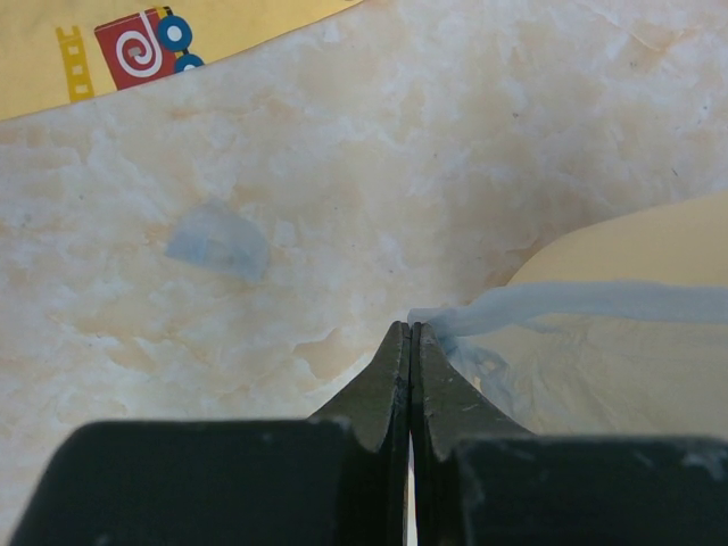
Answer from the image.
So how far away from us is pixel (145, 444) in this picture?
Depth: 3.5 cm.
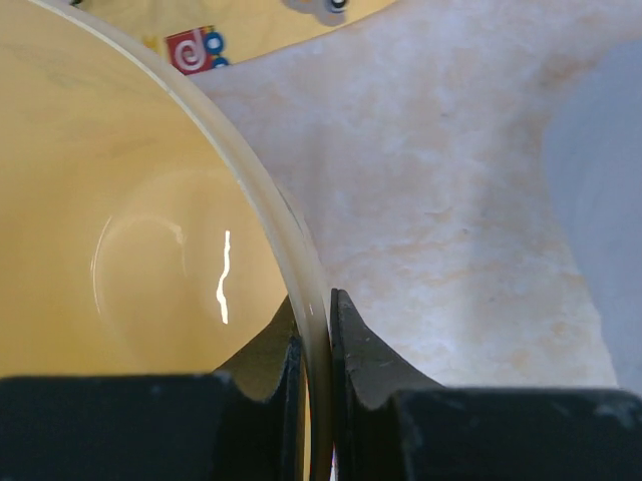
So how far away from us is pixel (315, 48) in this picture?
Depth: 39.1 cm.
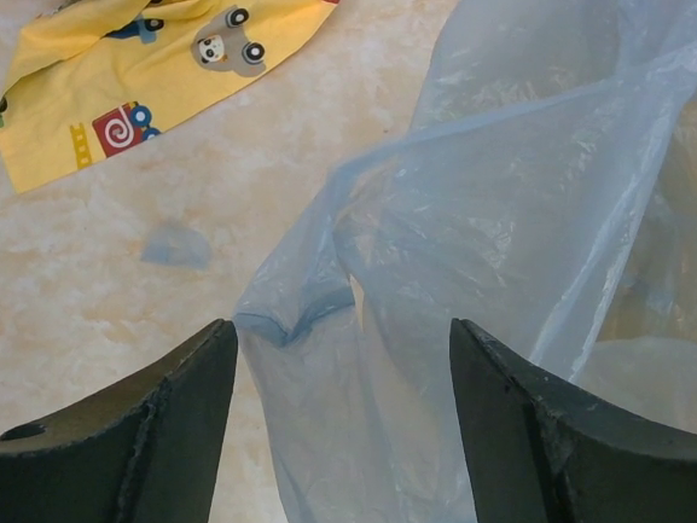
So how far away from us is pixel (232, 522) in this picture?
Depth: 38.8 cm.
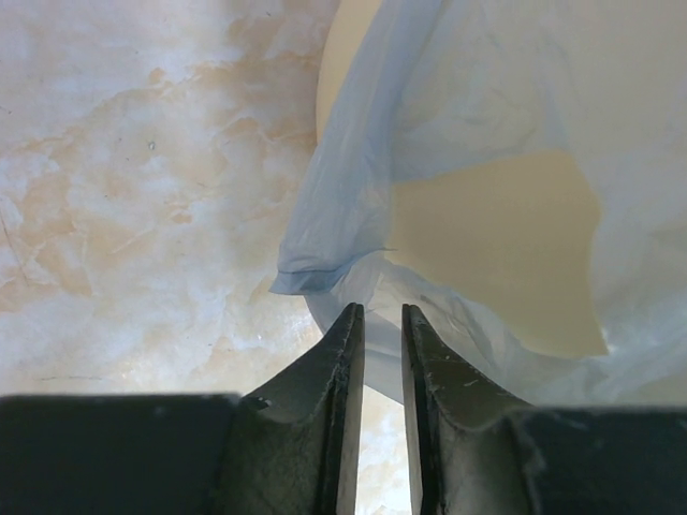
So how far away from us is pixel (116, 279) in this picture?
Depth: 18.4 cm.
